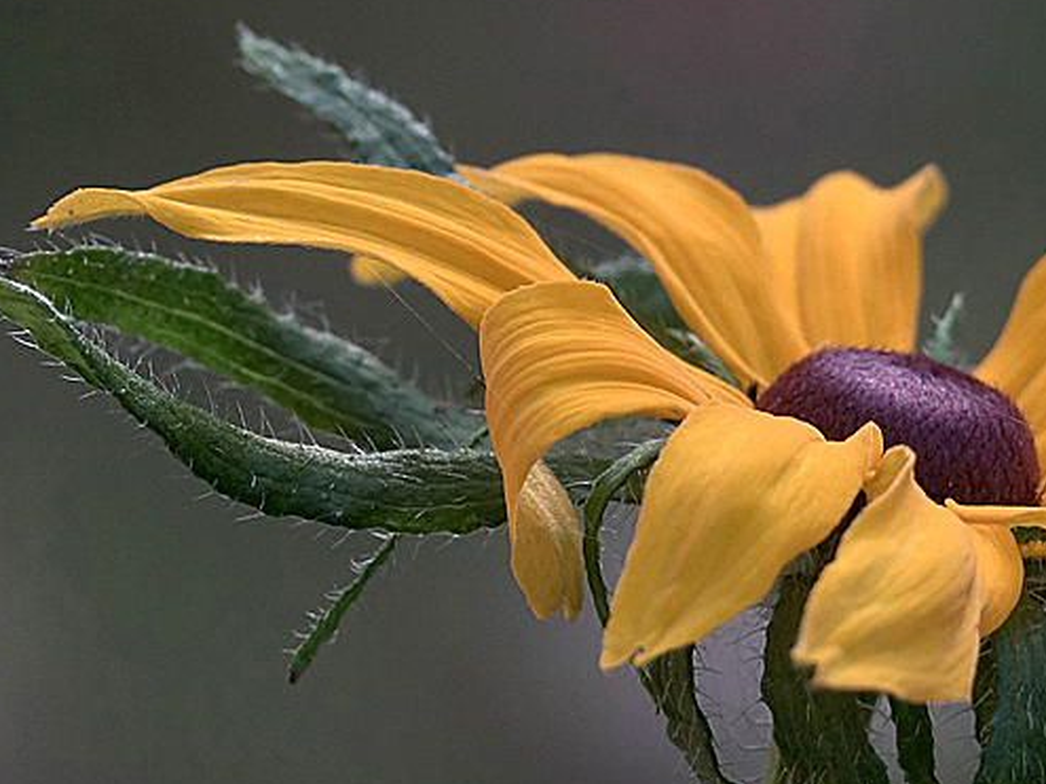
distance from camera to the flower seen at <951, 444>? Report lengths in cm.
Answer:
15.1 centimetres
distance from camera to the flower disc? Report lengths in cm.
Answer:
15.1 centimetres
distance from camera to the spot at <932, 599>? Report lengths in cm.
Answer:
12.6 centimetres
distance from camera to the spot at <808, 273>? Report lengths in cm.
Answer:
17.4 centimetres
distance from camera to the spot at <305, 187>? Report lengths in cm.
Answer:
14.6 centimetres
